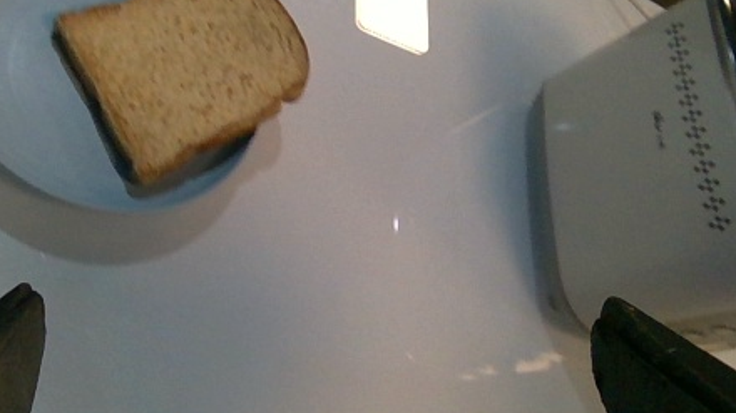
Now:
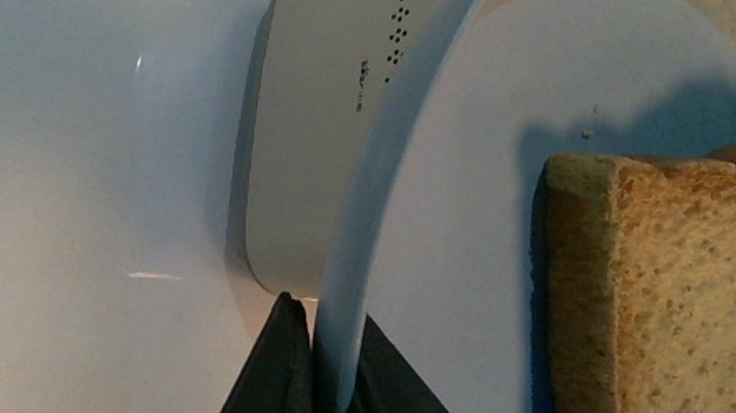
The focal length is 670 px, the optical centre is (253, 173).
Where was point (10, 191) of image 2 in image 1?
[377, 231]
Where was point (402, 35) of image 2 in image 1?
[690, 84]
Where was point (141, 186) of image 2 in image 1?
[465, 235]
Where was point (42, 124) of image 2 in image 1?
[391, 182]
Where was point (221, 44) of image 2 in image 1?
[502, 129]
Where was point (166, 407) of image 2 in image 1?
out of view
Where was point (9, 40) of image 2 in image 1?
[363, 120]
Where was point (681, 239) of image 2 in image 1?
moved
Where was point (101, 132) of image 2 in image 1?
[431, 191]
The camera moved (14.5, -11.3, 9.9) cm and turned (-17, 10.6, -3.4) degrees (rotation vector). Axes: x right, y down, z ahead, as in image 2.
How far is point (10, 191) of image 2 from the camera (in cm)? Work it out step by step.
Same point in image 1: (377, 231)
Lens distortion: small
Without the rotation = (377, 231) rotated by (17, -10.6, 3.4) degrees = (254, 34)
Parallax in x = 254 - 10 = 244 px
Pixels from centre = 254 - 253 = 1 px
Depth = (focal length · move right - pixels from centre · move ahead) / parallax = (670 · 14.5 - 1 · 9.9) / 244 = (9715 - 9.9) / 244 = 9705.1 / 244 = 39.8 cm
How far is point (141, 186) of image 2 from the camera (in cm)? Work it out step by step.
Same point in image 1: (465, 235)
Lens distortion: small
Without the rotation = (465, 235) rotated by (17, -10.6, 3.4) degrees = (338, 44)
Parallax in x = 338 - 141 = 197 px
Pixels from centre = 338 - 253 = 85 px
Depth = (focal length · move right - pixels from centre · move ahead) / parallax = (670 · 14.5 - 85 · 9.9) / 197 = (9715 - 841.5) / 197 = 8873.5 / 197 = 45.0 cm
